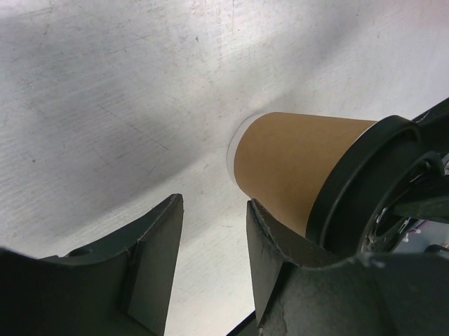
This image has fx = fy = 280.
So is the tan-brown paper cup seen at (283, 154) left of the fingers, or right of them?
right
how far forward along the tool axis is the tan-brown paper cup seen at (283, 154) relative to the finger tips
Answer in m. Leave out the unit.
0.024
